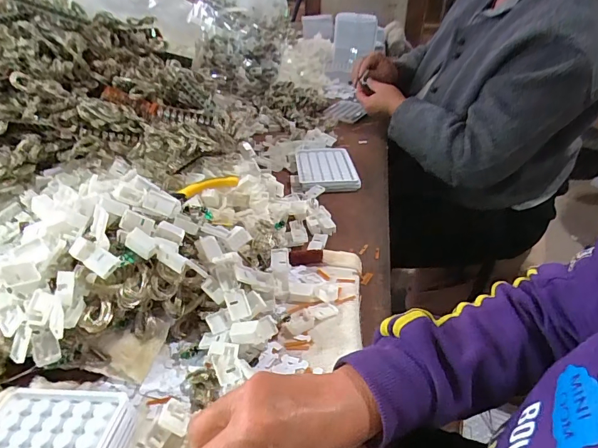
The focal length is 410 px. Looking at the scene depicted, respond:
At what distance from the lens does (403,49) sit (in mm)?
1816

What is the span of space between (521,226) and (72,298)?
892 millimetres

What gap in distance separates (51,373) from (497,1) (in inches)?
36.27

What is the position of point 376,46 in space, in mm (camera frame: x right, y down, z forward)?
(280, -640, 1477)

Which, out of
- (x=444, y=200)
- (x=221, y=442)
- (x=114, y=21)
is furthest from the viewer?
(x=444, y=200)

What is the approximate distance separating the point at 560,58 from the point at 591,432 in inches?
24.71

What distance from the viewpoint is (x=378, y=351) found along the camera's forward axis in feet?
1.04

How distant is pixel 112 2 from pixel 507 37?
2.959 ft

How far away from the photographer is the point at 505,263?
3.213ft

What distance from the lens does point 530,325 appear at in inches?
12.91

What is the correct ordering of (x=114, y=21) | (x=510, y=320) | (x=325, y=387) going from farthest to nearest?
(x=114, y=21)
(x=510, y=320)
(x=325, y=387)

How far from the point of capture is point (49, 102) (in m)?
0.62

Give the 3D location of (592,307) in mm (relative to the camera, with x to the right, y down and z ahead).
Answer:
(197, 56, 265)

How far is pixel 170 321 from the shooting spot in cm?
39.2

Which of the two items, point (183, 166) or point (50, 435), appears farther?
point (183, 166)

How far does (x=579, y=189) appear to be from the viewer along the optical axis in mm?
2360

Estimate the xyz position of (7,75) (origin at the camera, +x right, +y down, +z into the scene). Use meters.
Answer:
(-0.408, -0.209, 0.606)

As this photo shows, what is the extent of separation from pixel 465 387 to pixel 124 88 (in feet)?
2.10

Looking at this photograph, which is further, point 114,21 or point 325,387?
point 114,21

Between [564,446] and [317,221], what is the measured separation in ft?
1.28

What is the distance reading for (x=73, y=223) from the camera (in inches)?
15.26

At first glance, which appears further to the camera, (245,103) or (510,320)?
(245,103)

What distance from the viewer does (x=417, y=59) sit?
98.1cm
